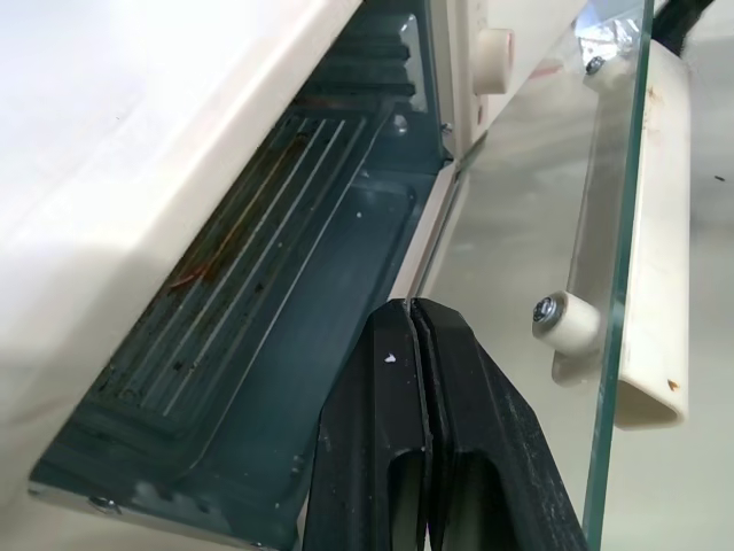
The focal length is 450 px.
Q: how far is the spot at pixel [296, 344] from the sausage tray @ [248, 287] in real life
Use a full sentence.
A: The 3D distance between the sausage tray @ [248, 287] and the spot at pixel [296, 344] comes to 56 mm.
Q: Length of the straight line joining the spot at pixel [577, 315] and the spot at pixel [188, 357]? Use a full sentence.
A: The straight-line distance between the spot at pixel [577, 315] and the spot at pixel [188, 357] is 172 mm.
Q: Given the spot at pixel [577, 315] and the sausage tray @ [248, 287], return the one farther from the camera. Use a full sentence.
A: Of the spot at pixel [577, 315] and the sausage tray @ [248, 287], the more distant from the viewpoint is the sausage tray @ [248, 287].
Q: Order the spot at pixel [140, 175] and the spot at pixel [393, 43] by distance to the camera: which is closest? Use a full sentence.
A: Of the spot at pixel [393, 43] and the spot at pixel [140, 175], the one nearer the lens is the spot at pixel [140, 175].
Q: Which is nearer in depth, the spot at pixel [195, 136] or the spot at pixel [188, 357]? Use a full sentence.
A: Of the two, the spot at pixel [195, 136] and the spot at pixel [188, 357], the one nearest the camera is the spot at pixel [195, 136].
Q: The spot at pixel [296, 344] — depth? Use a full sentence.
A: The camera sees the spot at pixel [296, 344] at a depth of 266 mm.
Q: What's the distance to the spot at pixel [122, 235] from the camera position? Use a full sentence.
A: From the lens, the spot at pixel [122, 235] is about 81 mm away.
